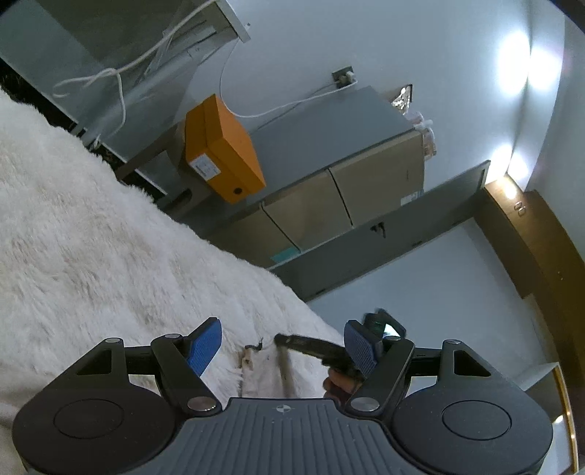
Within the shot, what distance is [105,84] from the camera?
67.6cm

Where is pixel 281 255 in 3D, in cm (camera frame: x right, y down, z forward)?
(-0.7, -2.4, 116.7)

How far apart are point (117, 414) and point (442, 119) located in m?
1.777

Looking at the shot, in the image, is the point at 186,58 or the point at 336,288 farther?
the point at 336,288

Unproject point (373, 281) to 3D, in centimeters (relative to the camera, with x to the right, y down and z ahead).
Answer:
(85.8, 20.0, 252.1)

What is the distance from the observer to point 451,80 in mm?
1029

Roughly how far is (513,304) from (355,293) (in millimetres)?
1605

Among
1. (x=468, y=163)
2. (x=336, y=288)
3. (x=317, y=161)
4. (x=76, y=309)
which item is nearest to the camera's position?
(x=76, y=309)

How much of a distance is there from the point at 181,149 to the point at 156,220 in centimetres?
51.5

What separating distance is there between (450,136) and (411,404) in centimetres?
188.0

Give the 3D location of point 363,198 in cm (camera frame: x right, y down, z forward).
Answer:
(30.4, -23.4, 98.4)

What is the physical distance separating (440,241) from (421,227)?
1.398 ft

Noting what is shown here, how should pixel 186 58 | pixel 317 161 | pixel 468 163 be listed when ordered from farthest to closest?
pixel 468 163, pixel 317 161, pixel 186 58

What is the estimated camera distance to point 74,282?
164mm

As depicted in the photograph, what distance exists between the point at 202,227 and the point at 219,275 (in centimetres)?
63.2

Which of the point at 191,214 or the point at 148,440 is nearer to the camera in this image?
the point at 148,440

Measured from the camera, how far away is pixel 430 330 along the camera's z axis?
6.926 ft

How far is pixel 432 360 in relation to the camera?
3.25 inches

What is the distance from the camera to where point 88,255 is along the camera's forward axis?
0.618 ft

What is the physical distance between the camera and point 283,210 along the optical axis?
935 mm

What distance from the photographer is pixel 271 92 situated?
96.4 centimetres

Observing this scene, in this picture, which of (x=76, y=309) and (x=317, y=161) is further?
(x=317, y=161)

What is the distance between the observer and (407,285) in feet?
7.765
